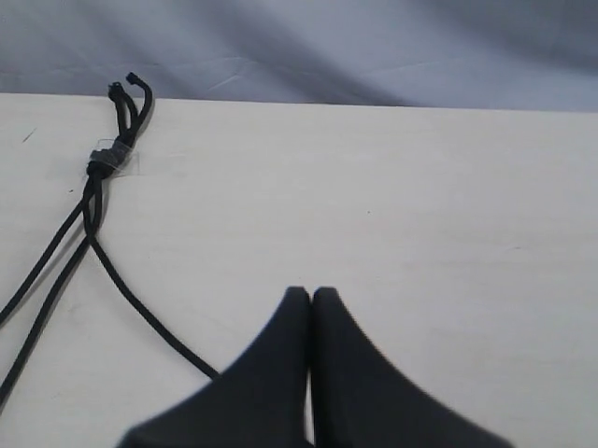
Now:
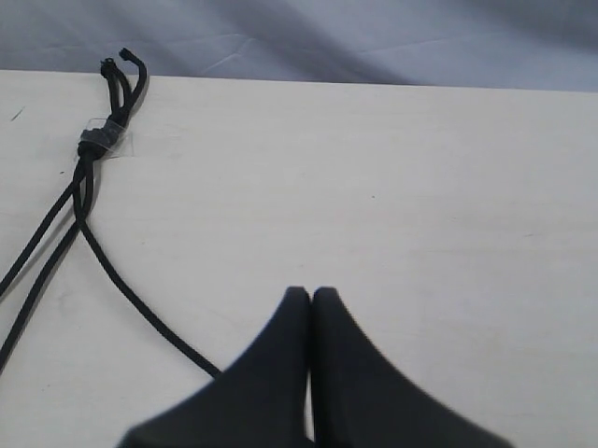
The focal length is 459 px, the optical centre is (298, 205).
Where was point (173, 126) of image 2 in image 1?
[178, 146]
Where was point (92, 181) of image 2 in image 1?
[100, 199]
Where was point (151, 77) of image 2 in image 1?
[157, 100]
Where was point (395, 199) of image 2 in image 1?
[390, 212]
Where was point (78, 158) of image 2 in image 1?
[87, 177]
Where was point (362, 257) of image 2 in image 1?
[359, 268]
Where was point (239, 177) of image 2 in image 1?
[241, 194]
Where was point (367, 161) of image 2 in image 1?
[363, 176]
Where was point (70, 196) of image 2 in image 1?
[80, 213]
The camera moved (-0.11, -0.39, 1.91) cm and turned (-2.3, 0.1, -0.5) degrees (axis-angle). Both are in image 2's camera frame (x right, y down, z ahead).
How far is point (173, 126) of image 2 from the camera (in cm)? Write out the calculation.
Match in image 1: (178, 146)
Lens distortion: small
With the camera's turn undone = (178, 146) rotated by (2.3, -0.1, 0.5) degrees = (177, 126)
Disparity in x = 177 − 173 = 4 px, too small to triangulate
Depth ≈ 47.8 cm
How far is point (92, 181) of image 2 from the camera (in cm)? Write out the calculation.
Match in image 1: (100, 199)
Lens distortion: small
With the camera's turn undone = (100, 199) rotated by (2.3, -0.1, 0.5) degrees = (99, 179)
Disparity in x = 99 − 92 = 7 px, too small to triangulate
Depth ≈ 43.2 cm
